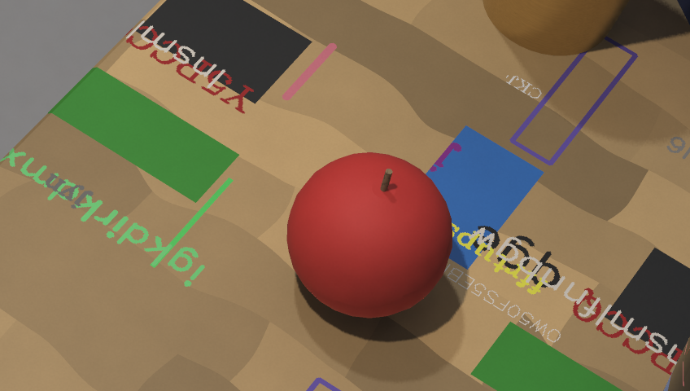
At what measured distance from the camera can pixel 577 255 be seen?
982 mm

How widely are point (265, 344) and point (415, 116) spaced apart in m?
0.13

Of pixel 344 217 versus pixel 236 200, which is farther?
pixel 236 200

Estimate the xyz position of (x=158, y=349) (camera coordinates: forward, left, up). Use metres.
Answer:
(0.923, 0.067, -0.055)

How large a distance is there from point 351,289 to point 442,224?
0.04 m

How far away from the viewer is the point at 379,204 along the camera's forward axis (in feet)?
2.99

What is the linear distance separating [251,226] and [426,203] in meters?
0.08

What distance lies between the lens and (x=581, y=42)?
3.402ft

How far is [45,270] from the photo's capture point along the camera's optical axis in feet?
3.07

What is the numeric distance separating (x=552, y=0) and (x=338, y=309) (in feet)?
0.54

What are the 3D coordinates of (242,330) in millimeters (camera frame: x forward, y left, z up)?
(935, 37, -49)

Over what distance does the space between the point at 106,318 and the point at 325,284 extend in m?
0.08

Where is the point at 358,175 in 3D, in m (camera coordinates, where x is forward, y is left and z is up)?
(0.918, -0.005, 0.007)

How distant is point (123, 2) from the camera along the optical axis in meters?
2.04

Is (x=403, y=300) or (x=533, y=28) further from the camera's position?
(x=533, y=28)

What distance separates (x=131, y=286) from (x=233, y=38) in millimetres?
129

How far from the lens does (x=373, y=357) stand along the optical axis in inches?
36.91

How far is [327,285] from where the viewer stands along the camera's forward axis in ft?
3.01

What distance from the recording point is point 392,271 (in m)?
0.91

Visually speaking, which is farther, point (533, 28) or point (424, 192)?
point (533, 28)

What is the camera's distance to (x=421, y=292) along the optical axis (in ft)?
3.03
